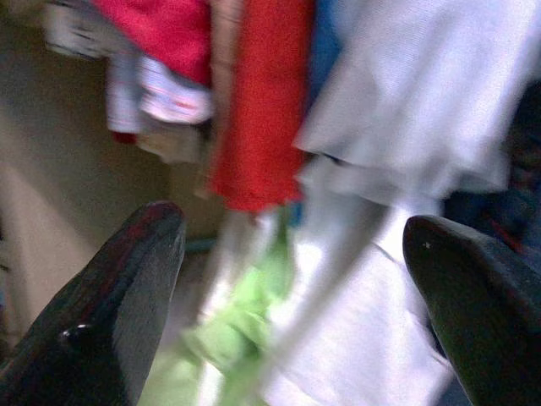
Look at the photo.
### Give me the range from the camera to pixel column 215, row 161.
9.0 inches

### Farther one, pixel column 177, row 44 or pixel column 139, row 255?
pixel column 177, row 44

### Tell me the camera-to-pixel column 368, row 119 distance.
7.4 inches

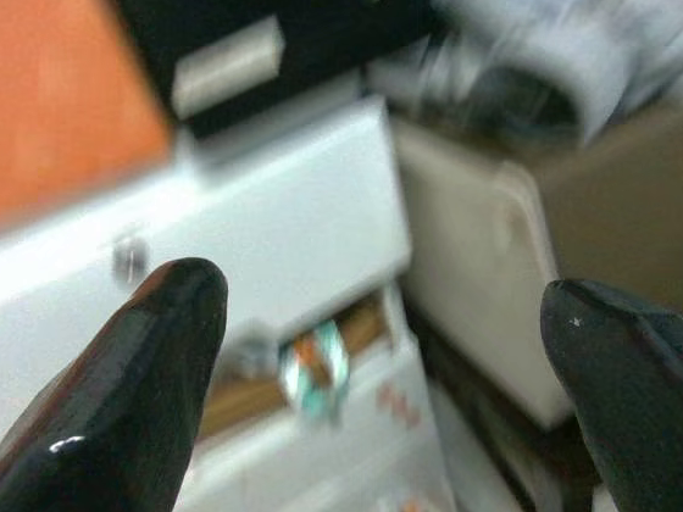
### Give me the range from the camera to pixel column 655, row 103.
11.6 inches

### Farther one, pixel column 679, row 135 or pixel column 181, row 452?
pixel column 679, row 135

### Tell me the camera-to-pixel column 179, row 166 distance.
13.4 inches

